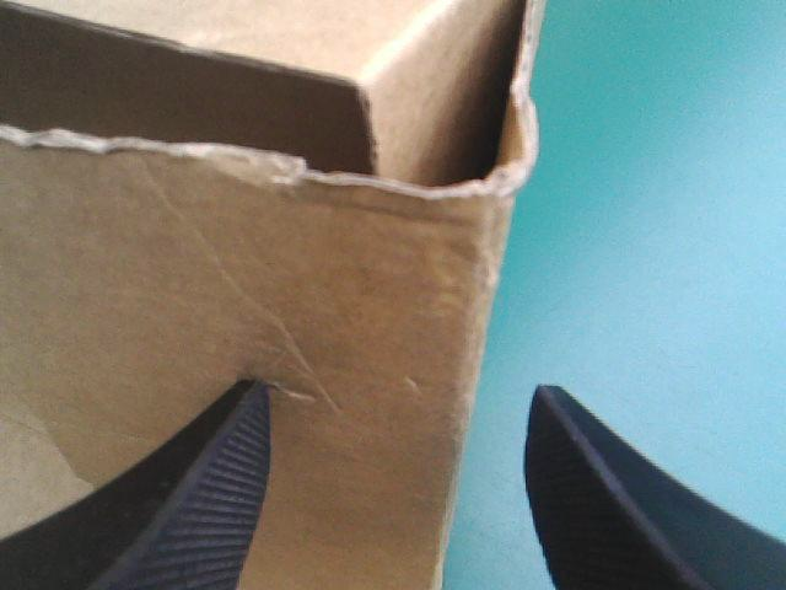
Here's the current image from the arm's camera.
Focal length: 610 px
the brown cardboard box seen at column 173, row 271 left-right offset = left 3.9 centimetres
